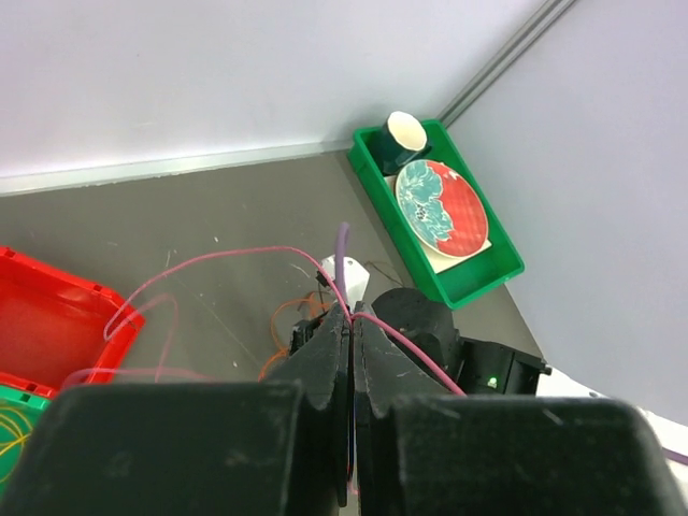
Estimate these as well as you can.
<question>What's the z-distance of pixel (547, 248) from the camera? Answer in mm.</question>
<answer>845</answer>
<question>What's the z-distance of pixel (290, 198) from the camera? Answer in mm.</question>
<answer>720</answer>
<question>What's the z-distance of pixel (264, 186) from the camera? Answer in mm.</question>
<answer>706</answer>
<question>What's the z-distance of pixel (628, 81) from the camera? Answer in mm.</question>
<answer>673</answer>
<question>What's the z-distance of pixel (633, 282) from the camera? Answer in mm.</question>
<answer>734</answer>
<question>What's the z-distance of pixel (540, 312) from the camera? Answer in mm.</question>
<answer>881</answer>
